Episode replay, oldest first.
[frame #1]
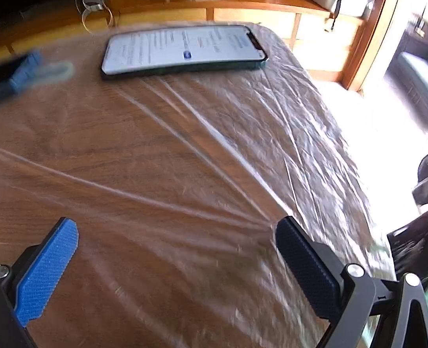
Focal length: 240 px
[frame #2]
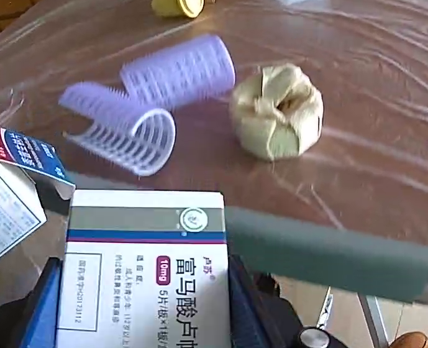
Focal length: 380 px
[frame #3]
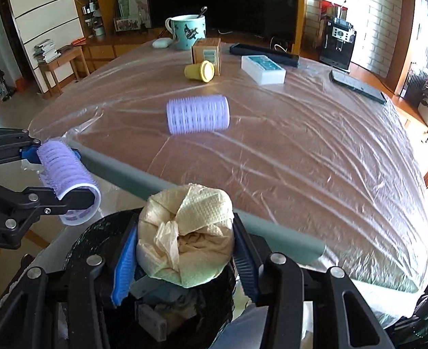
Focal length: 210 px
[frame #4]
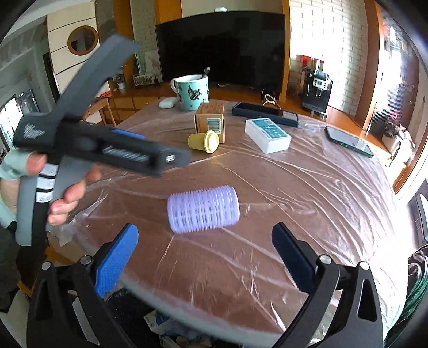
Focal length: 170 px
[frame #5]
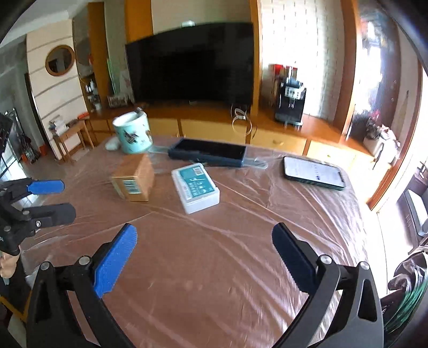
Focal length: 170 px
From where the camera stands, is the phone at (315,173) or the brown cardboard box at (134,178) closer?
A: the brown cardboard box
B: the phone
A
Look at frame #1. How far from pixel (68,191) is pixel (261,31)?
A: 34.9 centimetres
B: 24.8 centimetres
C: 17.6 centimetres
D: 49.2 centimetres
B
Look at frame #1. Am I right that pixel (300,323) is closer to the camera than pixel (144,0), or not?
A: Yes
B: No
A
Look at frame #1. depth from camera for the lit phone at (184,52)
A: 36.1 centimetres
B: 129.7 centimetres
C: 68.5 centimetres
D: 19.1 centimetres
D
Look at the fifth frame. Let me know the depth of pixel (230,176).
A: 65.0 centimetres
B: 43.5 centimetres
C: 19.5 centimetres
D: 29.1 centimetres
D
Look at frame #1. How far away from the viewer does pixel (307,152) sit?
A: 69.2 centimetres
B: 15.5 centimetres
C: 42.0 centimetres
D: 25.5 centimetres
B
